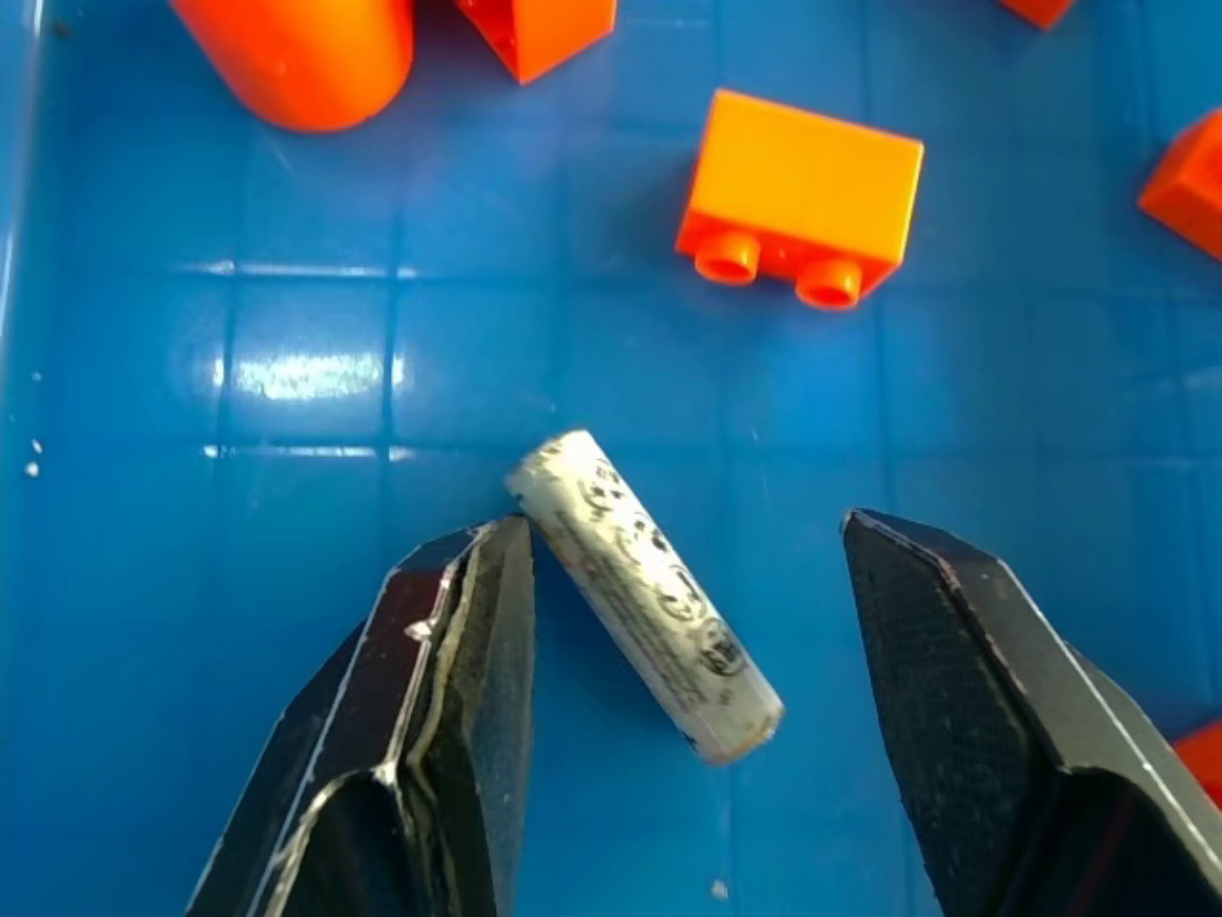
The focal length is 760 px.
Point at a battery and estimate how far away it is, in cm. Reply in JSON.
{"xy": [608, 543], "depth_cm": 10.0}
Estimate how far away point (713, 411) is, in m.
0.12
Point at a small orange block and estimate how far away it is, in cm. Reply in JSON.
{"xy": [804, 195], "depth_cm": 10.5}
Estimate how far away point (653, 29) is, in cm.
12.4
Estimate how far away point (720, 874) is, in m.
0.10
